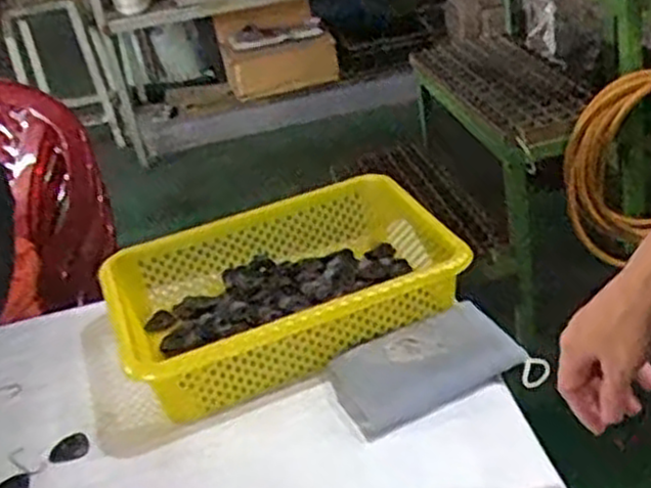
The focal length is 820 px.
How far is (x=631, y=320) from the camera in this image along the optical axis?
510 millimetres

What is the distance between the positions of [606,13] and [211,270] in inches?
70.88

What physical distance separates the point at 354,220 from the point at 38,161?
0.739 metres

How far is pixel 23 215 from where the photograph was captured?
1593 mm

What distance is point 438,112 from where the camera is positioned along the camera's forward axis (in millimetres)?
2074

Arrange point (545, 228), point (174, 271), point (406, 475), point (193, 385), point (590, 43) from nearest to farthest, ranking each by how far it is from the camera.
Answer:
point (406, 475), point (193, 385), point (174, 271), point (545, 228), point (590, 43)

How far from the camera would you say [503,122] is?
218.8cm

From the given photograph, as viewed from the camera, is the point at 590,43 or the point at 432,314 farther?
the point at 590,43

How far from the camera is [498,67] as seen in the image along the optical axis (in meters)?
2.228

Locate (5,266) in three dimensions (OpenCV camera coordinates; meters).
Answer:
(-0.457, 0.031, 1.229)

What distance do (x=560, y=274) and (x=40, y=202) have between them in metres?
1.008

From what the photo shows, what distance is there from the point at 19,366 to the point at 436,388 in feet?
1.596

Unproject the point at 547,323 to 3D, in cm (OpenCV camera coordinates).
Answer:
(44.1, 16.0, 160.3)

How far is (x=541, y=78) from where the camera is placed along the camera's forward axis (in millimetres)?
2255

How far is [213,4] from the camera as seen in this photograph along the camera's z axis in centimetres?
280.0

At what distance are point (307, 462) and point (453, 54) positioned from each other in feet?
5.433

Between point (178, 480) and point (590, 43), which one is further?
point (590, 43)

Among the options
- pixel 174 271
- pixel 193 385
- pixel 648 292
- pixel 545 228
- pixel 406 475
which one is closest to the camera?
pixel 648 292

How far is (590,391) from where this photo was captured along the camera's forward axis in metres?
0.580

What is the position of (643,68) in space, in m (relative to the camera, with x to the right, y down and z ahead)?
(0.573, -0.318, 1.422)

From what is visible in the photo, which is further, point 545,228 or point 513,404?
point 545,228

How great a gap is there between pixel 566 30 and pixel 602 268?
96.4 cm

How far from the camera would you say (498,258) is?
5.087 ft
